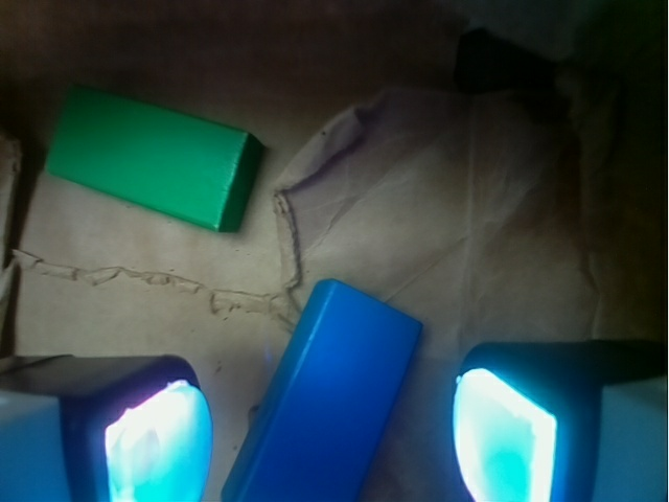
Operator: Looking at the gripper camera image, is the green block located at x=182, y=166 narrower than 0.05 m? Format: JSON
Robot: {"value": true}
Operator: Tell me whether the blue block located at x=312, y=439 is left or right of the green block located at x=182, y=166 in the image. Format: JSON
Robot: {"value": "right"}
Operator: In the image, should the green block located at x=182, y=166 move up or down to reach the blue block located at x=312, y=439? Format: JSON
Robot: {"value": "down"}
